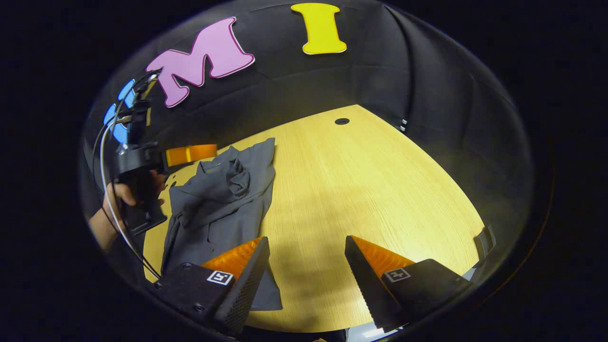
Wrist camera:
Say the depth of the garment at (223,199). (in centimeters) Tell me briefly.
The garment at (223,199) sits about 36.7cm away.
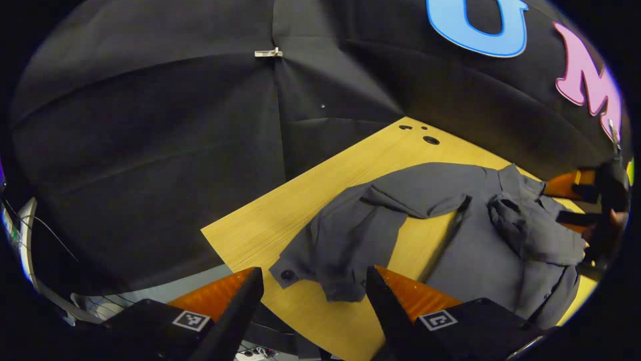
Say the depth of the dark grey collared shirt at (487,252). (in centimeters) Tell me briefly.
The dark grey collared shirt at (487,252) sits about 23.9cm away.
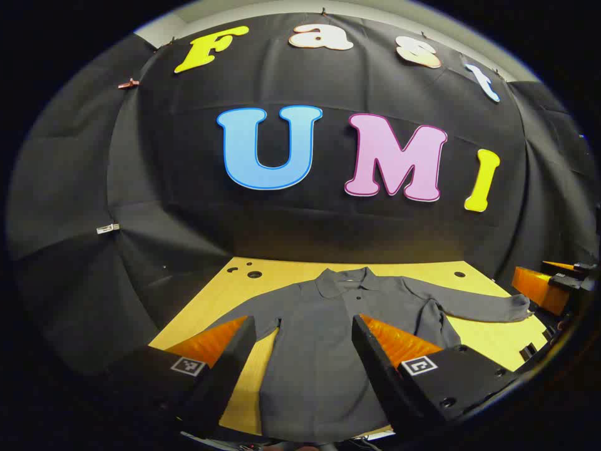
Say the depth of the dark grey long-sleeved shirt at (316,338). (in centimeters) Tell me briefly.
The dark grey long-sleeved shirt at (316,338) sits about 37.7cm away.
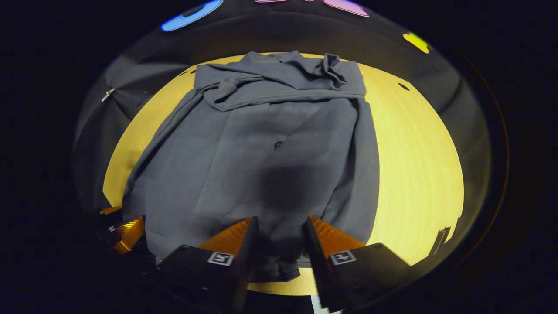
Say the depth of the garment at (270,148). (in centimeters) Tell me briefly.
The garment at (270,148) sits about 17.8cm away.
